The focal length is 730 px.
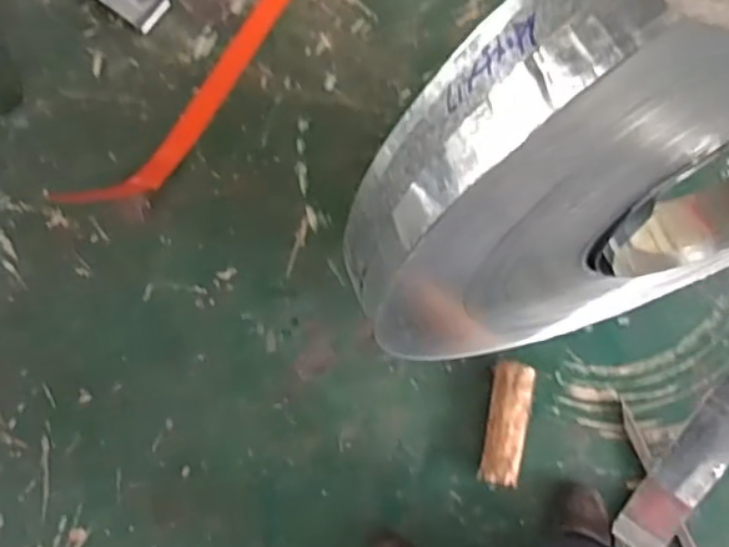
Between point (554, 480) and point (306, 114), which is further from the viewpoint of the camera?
point (306, 114)

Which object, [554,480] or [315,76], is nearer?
[554,480]

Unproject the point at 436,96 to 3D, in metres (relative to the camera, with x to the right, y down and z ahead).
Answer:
(0.054, -0.133, 0.551)

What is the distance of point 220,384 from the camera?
4.720 ft

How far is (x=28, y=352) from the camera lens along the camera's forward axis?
1454 mm

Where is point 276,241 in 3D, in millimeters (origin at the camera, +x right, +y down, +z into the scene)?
(-181, -65, 1501)

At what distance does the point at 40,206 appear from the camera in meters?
1.55

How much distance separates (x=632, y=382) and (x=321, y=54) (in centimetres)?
95.1

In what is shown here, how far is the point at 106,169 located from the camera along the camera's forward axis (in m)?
1.57

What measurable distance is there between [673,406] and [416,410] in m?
0.49

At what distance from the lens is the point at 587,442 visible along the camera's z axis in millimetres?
1381

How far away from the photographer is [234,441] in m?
1.41

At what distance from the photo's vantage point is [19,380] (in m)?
1.44

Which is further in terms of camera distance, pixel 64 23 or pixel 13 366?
pixel 64 23

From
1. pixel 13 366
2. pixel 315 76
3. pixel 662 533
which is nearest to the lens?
pixel 662 533

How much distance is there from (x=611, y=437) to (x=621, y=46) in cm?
108.6

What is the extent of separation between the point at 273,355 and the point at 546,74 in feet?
3.45

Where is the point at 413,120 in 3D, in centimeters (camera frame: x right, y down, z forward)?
(3.9, -12.1, 57.8)

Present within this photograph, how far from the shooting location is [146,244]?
1514mm

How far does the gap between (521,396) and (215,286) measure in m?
0.64

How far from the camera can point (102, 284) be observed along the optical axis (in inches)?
58.70

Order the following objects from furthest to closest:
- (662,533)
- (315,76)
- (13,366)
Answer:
(315,76), (13,366), (662,533)

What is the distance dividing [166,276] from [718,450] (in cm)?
108.7
